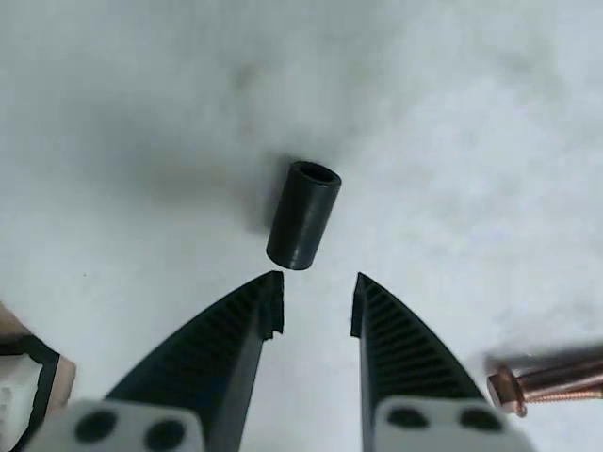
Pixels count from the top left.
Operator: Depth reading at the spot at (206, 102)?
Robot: Around 13.5 cm.
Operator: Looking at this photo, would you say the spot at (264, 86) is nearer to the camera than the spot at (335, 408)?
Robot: Yep.
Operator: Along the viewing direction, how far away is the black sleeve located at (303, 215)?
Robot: Around 14.0 cm.
